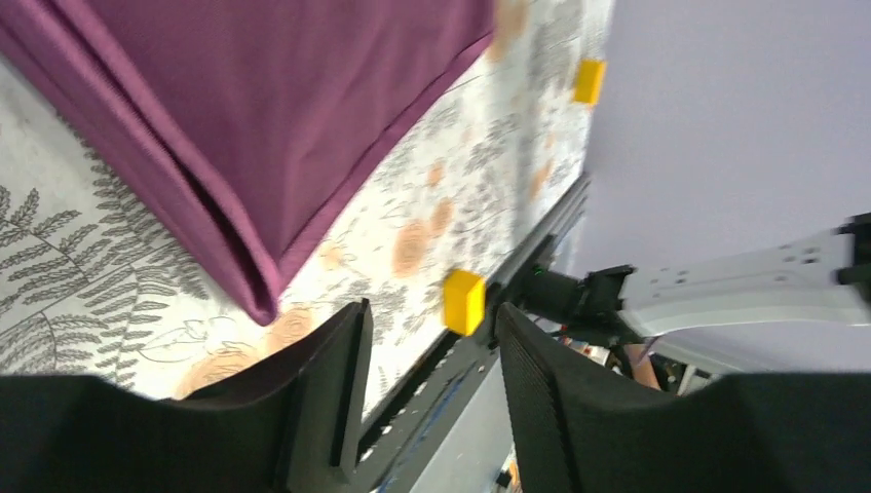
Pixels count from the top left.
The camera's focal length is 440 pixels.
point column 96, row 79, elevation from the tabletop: 2 cm
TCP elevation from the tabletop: 8 cm
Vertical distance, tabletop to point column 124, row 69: 2 cm
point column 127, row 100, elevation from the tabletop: 2 cm
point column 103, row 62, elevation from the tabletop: 2 cm
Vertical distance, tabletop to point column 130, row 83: 2 cm
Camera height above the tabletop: 15 cm
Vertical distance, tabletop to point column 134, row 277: 0 cm
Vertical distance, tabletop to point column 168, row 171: 2 cm
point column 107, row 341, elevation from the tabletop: 0 cm
